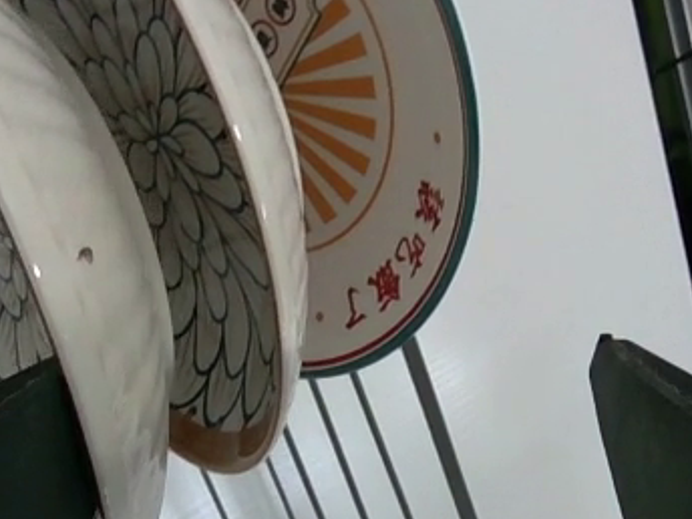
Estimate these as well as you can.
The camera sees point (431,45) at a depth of 22.1 cm.
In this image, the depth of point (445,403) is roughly 48.1 cm.
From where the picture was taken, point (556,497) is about 54.4 cm away.
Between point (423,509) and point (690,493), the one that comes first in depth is point (690,493).
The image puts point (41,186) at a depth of 11.2 cm.
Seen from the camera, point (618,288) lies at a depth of 59.8 cm.
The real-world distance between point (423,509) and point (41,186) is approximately 40.0 cm.
